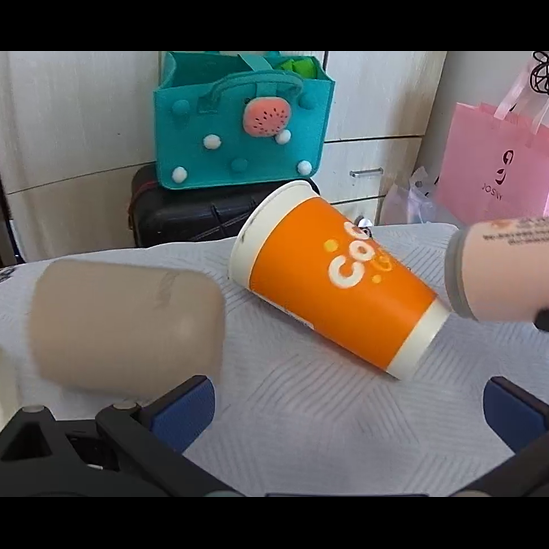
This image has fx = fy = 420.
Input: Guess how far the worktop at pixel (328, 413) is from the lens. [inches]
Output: around 9.7 inches
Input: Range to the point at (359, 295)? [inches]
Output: around 9.8 inches
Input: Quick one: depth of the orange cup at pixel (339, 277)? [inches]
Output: around 10.0 inches
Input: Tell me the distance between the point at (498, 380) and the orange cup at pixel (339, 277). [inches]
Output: around 5.4 inches
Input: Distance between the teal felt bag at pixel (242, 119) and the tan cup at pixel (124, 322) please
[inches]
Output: around 19.5 inches
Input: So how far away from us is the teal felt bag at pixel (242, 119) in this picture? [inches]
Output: around 24.7 inches
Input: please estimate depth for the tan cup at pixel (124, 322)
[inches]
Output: around 8.1 inches
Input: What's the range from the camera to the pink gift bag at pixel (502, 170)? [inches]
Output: around 29.9 inches
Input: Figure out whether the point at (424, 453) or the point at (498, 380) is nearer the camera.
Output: the point at (498, 380)
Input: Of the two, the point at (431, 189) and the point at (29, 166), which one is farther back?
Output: the point at (431, 189)
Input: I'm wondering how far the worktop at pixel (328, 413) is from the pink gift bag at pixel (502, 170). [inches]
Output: around 29.0 inches
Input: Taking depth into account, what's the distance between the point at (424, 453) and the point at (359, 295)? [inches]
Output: around 4.2 inches
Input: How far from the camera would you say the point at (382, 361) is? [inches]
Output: around 10.1 inches
